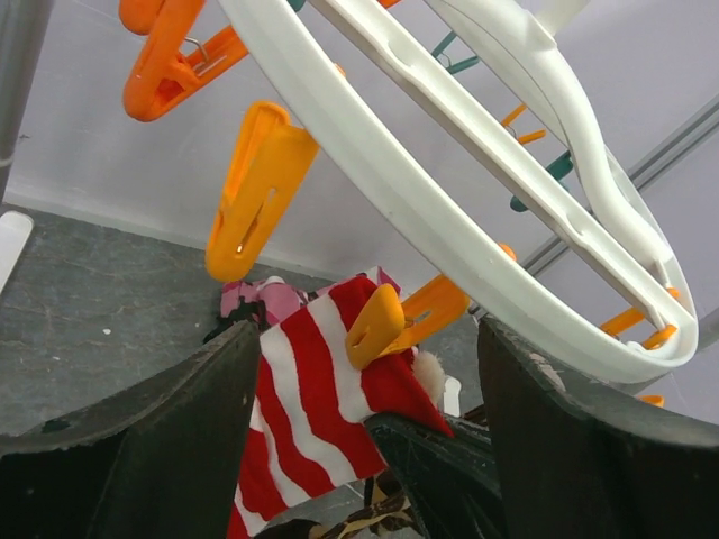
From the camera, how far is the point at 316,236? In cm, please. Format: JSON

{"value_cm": 73.4}

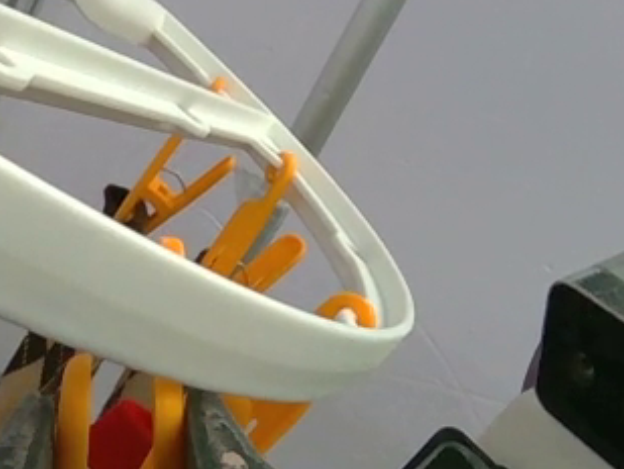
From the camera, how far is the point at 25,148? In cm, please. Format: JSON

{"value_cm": 84.1}

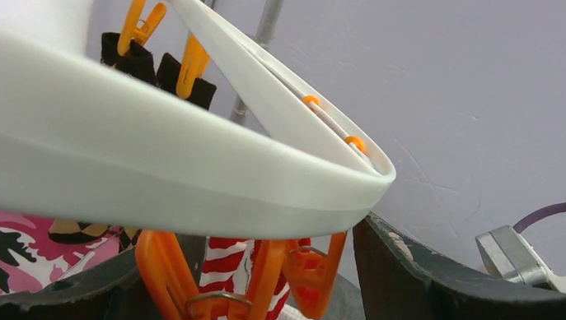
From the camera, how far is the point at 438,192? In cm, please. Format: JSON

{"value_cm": 59.5}

